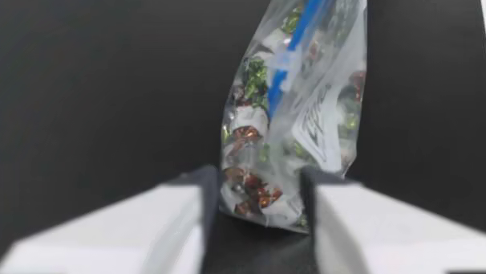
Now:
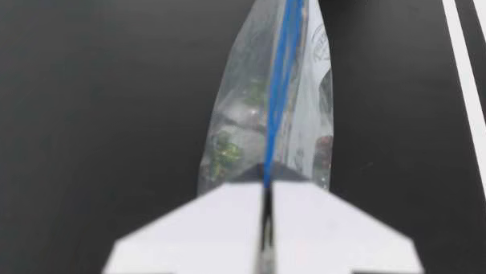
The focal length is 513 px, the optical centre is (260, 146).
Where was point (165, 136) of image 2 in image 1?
[200, 62]
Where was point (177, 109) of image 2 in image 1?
[212, 38]
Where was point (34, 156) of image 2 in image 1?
[76, 72]
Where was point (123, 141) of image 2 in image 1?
[160, 64]
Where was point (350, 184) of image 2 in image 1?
[374, 118]
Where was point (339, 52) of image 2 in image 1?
out of view
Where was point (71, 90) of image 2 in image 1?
[110, 14]
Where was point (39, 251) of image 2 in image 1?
[81, 158]
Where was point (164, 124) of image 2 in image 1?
[199, 52]
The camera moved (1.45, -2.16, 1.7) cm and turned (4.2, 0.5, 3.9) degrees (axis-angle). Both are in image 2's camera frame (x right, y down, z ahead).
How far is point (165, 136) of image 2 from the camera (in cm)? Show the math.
In image 1: (200, 62)
Lens distortion: small
With the camera's turn undone = (200, 62) rotated by (-4.2, -0.5, -3.9) degrees = (192, 104)
Disparity in y = 104 - 136 = -32 px
Pixels from centre = 104 - 146 = -42 px
Depth = (focal length · move down - pixels from centre · move ahead) / disparity = (513 · (-2.16) - (-42) · 1.7) / (-32) = (-1108.08 - (-71.4)) / (-32) = -1036.68 / (-32) = 32.4 cm
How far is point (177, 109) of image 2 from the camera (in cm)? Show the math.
In image 1: (212, 38)
Lens distortion: small
With the camera's turn undone = (212, 38) rotated by (-4.2, -0.5, -3.9) degrees = (202, 80)
Disparity in y = 80 - 109 = -29 px
Pixels from centre = 80 - 146 = -66 px
Depth = (focal length · move down - pixels from centre · move ahead) / disparity = (513 · (-2.16) - (-66) · 1.7) / (-29) = (-1108.08 - (-112.2)) / (-29) = -995.88 / (-29) = 34.3 cm
